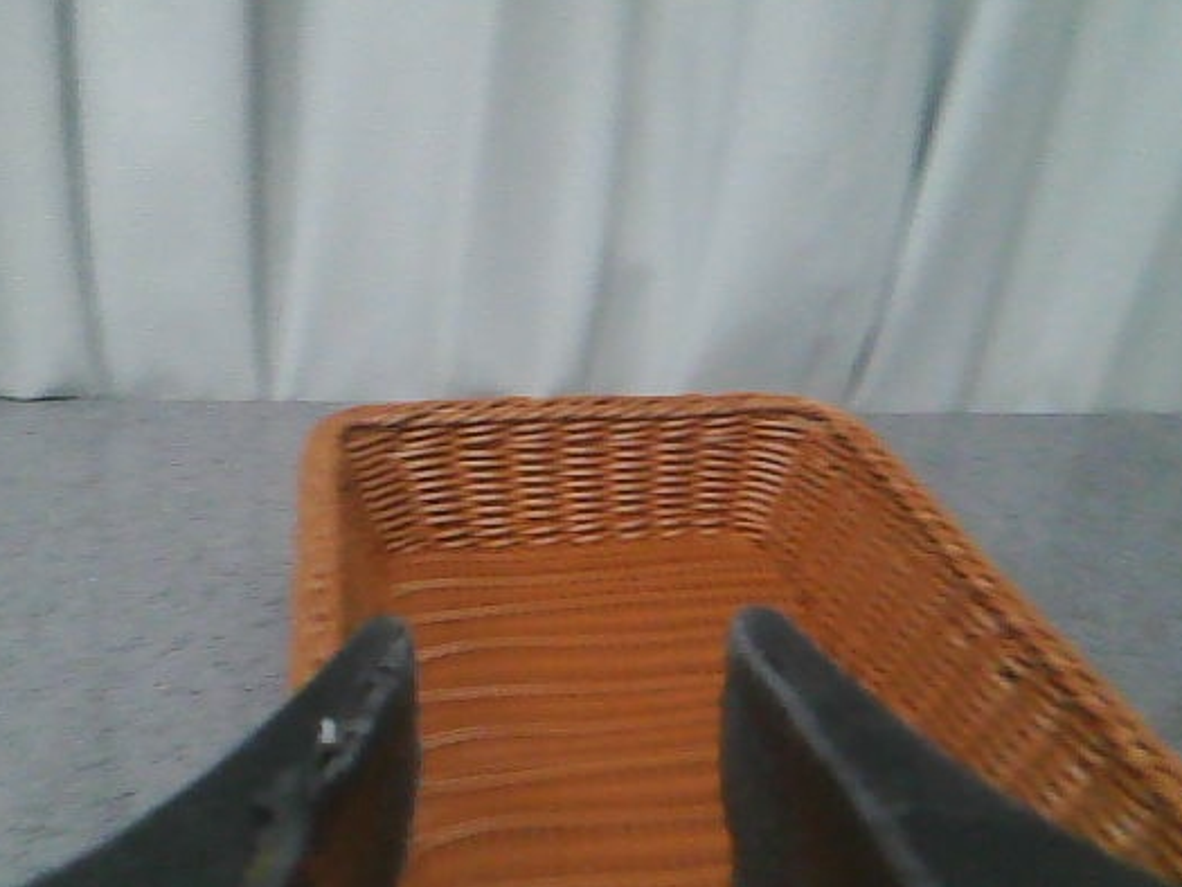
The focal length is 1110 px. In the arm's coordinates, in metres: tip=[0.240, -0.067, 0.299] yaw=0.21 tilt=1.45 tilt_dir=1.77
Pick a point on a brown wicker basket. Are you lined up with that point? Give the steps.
Brown wicker basket: pixel (570, 550)
Spot straight below the gripper: below the picture
Gap right in the picture ≈ 0.026 m
Gap up in the picture ≈ 0.311 m
Picture right, in the arm's axes = (cos(yaw), sin(yaw)) = (cos(0.21), sin(0.21)) = (0.978, 0.208)
Picture up, in the arm's axes = (-sin(yaw), cos(yaw)) = (-0.208, 0.978)
Move = gap right × picture right + gap up × picture up = 0.026 × (0.978, 0.208) + 0.311 × (-0.208, 0.978) = (-0.039, 0.310) m
Goal = tip + move = (0.240, -0.067) + (-0.039, 0.310) = (0.201, 0.243) m
Distance to move = √((-0.039)² + 0.310²) = 0.312 m
Lined up (within 0.02 m)? 0.312 ≥ 0.02, so no
